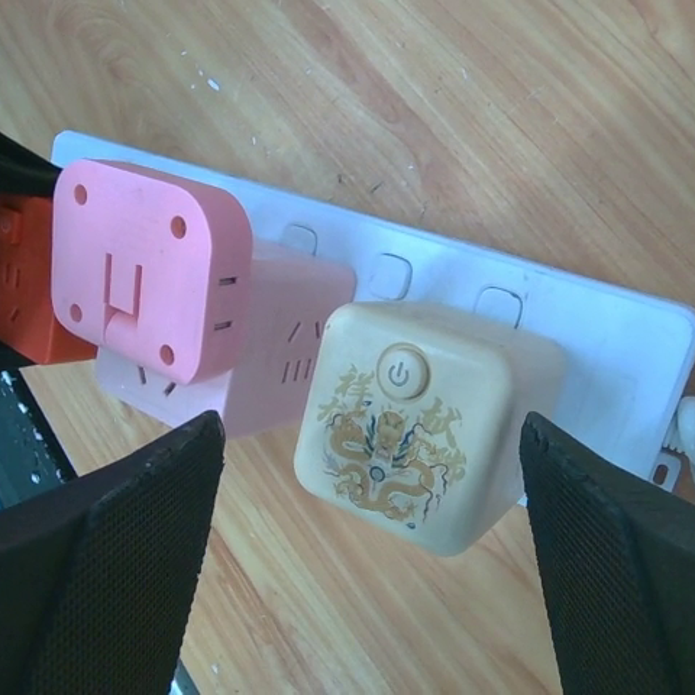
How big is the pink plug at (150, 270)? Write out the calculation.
True size ≈ 5.5 cm
Edge pixels: (139, 364), (162, 172)
Size in the image = √((162 - 139)² + (364 - 172)²) = 193 px
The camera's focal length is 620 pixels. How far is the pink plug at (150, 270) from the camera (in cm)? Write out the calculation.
Depth = focal length × true size / size in the image = 620 × 5.5 / 193 = 17.7 cm
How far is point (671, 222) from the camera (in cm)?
21.1
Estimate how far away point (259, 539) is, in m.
0.296
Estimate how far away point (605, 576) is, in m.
0.089
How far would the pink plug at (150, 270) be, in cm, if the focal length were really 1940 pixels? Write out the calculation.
Depth = focal length × true size / size in the image = 1940 × 5.5 / 193 = 55.3 cm
